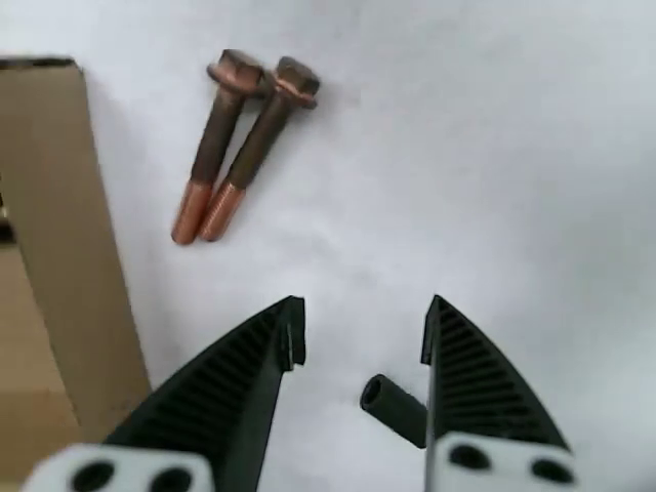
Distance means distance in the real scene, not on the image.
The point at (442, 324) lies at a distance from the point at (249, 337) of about 4.9 cm.
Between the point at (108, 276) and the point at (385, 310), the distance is 11.7 cm.
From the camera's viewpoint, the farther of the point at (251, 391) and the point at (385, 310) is the point at (385, 310).
